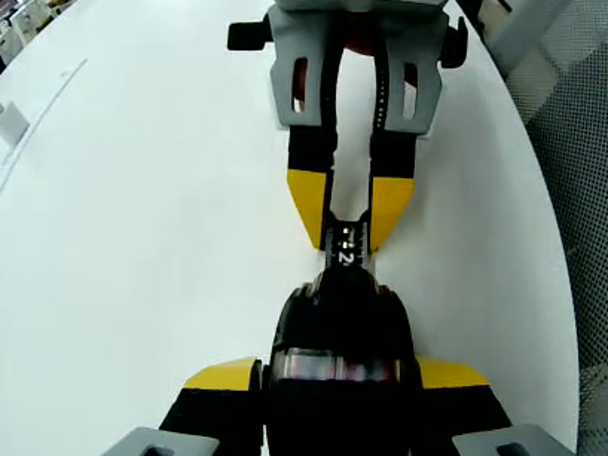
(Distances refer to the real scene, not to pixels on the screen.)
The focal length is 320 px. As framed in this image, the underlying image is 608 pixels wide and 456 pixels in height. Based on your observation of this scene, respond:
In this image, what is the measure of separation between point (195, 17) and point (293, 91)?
14.06 inches

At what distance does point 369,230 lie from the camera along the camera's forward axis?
0.173m

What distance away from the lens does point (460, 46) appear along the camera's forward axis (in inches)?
5.16

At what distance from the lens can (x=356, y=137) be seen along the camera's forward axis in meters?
0.221

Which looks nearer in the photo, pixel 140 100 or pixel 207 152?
pixel 207 152

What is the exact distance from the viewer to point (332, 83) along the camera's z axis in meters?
0.148

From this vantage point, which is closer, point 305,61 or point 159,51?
point 305,61

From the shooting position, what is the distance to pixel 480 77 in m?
0.243

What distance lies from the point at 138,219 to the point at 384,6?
0.677 ft

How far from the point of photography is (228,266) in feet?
0.614

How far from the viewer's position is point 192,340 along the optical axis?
0.169 metres

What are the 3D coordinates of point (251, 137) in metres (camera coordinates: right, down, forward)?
(-0.041, -0.068, 0.233)

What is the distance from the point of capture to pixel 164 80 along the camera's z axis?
29.1 centimetres

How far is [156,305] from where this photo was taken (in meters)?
0.181

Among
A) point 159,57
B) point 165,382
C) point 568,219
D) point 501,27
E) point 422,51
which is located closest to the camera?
point 422,51

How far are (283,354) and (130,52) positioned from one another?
45.2 centimetres

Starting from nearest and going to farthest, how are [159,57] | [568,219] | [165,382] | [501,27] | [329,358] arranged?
[329,358], [165,382], [568,219], [501,27], [159,57]

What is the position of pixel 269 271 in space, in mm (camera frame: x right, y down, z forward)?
(-20, 25, 183)

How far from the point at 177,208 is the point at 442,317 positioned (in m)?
0.184

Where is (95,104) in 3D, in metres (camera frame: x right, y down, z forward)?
(-0.254, -0.138, 0.297)

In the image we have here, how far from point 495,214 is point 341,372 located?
6.40 inches

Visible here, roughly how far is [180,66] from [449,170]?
0.971ft

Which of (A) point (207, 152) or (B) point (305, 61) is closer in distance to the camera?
(B) point (305, 61)
